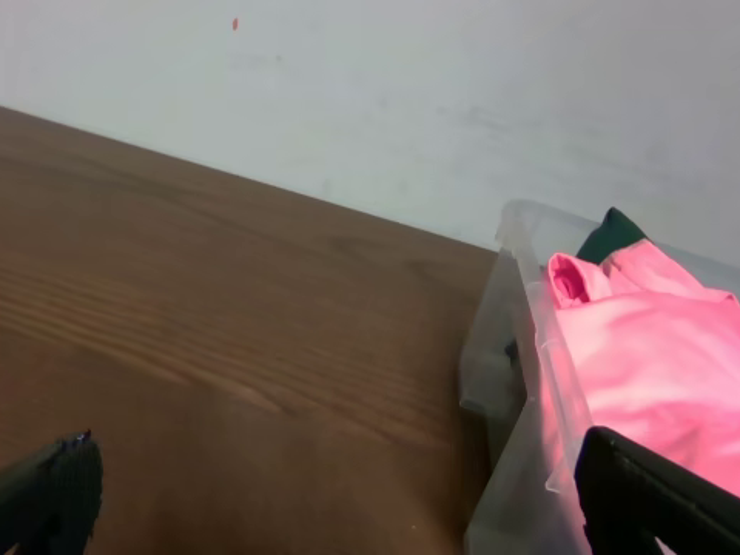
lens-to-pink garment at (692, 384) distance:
210 mm.
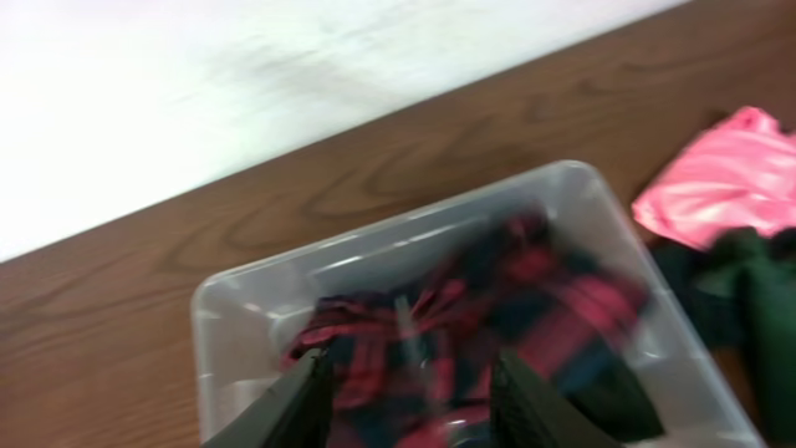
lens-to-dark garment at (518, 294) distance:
347 mm.
